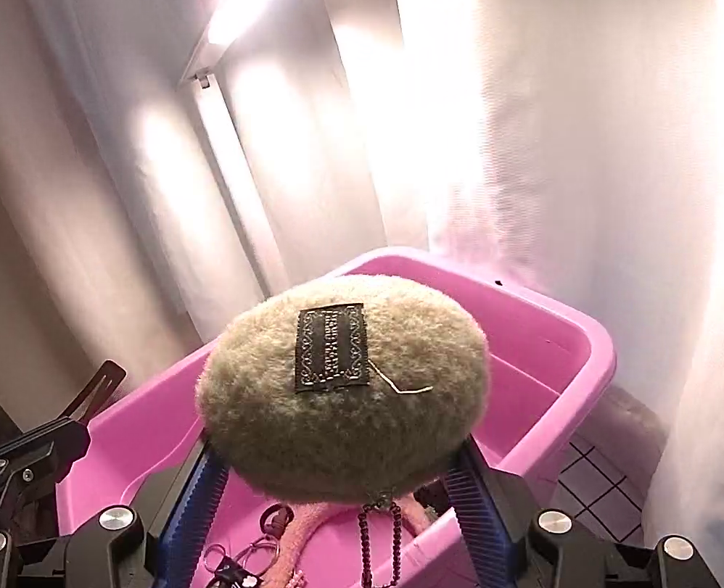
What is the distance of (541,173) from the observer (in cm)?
24.9

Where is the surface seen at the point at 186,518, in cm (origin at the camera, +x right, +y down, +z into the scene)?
(-3.3, 4.2, 7.2)

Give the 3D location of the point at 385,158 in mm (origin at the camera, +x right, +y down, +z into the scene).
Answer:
(23, -130, 415)

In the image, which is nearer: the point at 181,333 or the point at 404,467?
the point at 404,467

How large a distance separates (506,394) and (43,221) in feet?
1.547

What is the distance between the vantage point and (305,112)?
1.491 ft

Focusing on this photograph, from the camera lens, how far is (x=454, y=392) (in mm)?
91

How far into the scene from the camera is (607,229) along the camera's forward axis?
0.901ft

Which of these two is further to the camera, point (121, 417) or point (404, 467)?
point (121, 417)

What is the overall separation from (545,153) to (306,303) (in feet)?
0.667

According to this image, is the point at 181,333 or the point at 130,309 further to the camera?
the point at 181,333

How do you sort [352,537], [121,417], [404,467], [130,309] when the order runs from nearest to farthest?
[404,467] < [121,417] < [352,537] < [130,309]

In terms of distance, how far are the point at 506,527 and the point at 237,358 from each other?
67 mm

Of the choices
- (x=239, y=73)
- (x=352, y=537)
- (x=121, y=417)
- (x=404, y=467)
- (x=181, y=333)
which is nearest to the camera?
(x=404, y=467)

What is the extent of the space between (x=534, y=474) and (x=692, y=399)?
0.368ft

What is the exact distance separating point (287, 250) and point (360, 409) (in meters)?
0.448

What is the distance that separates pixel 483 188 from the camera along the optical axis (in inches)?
10.98

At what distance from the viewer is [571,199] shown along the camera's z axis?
25.8 cm

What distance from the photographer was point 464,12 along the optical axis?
214 millimetres

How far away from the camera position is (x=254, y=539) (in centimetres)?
37.4

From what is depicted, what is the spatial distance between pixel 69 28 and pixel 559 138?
0.493 metres

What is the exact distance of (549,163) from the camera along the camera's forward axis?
0.246 m

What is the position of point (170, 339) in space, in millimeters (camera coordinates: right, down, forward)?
(-256, 59, 559)
